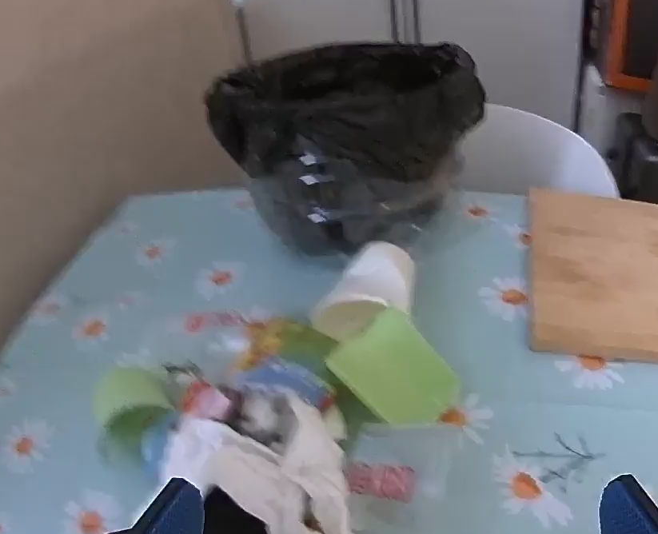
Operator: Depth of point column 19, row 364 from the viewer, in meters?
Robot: 0.486
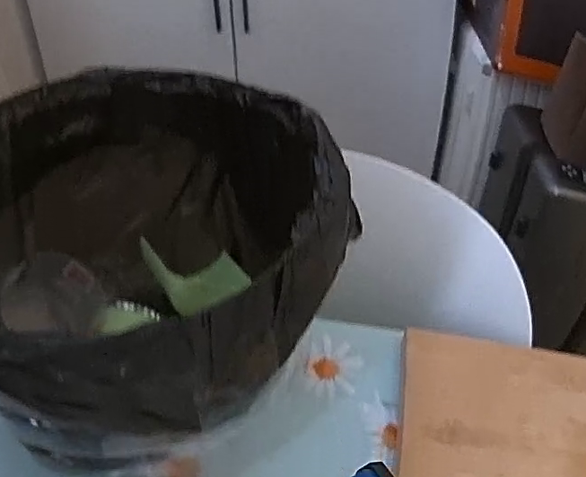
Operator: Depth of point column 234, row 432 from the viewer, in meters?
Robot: 0.359
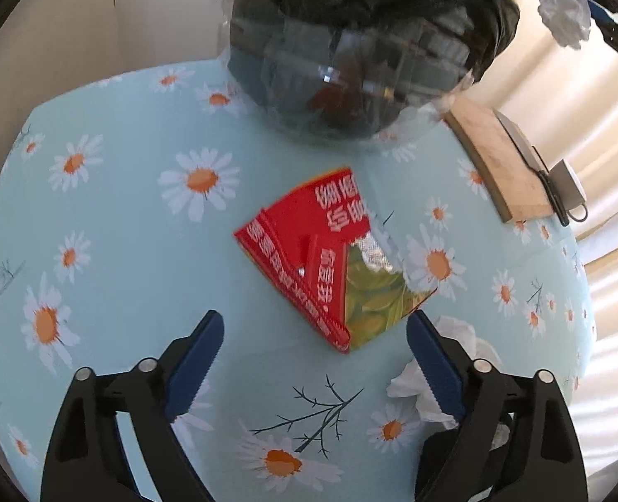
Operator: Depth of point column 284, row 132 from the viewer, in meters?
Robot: 0.199
